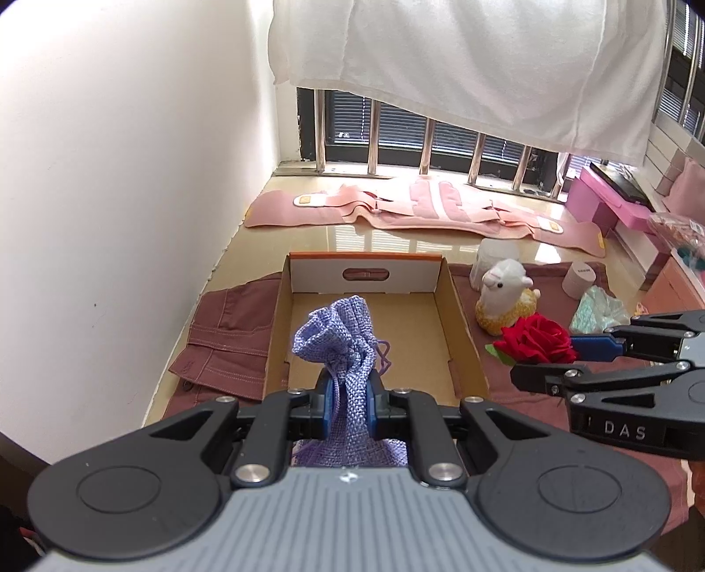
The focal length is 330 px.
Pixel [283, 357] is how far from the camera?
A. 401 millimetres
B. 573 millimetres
A.
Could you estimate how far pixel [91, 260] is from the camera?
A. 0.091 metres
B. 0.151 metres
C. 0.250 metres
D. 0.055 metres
C.
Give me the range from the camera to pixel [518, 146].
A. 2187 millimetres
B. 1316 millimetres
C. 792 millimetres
C.
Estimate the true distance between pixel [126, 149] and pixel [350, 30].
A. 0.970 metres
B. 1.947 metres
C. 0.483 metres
C.
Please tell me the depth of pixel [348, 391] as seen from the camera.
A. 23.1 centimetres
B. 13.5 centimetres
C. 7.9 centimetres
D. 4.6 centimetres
B.
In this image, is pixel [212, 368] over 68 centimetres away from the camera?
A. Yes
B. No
B.
